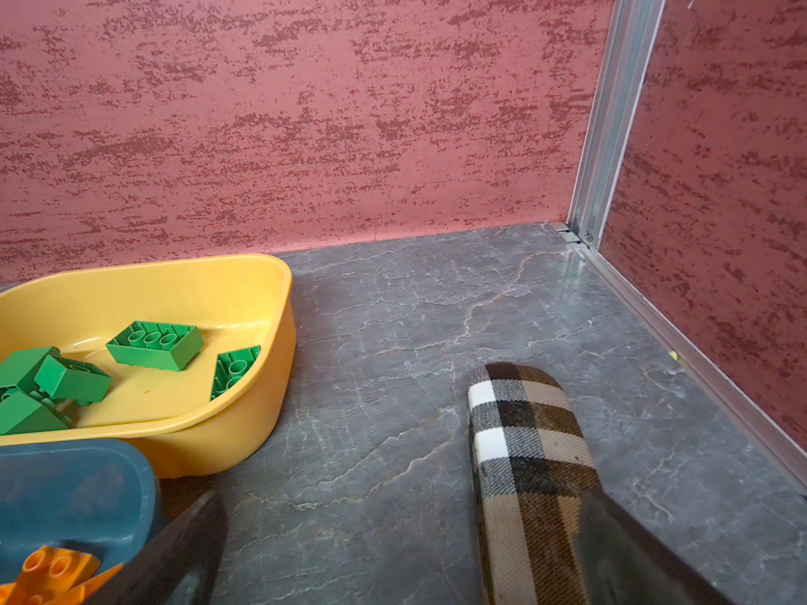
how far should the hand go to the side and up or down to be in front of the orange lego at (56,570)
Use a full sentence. Lining the jaws up with the orange lego at (56,570) requires a translation of 0.17m to the left and 0.10m down.
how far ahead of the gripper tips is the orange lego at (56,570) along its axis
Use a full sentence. Measured along the approach axis, the fingertips are short of the orange lego at (56,570) by 0.04m.
